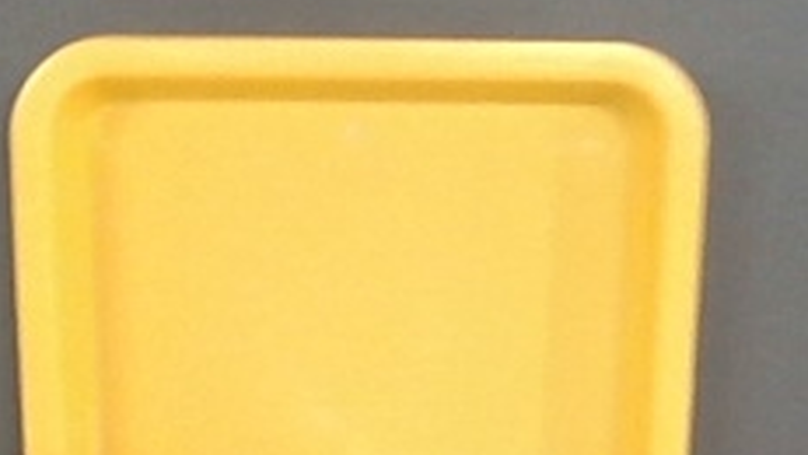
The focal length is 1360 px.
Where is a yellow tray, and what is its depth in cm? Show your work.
Position in the image: (68, 428)
Opposite edges: (21, 436), (689, 446)
Apparent size = √((689 - 21)² + (446 - 436)²) = 668 px
Physical size ≈ 27.1 cm
Distance from the camera = focal length · physical size / apparent size = 1360 · 27.1 / 668 = 55.2 cm
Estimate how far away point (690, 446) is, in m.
0.573
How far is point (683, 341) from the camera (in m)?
0.540
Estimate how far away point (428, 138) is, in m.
0.547
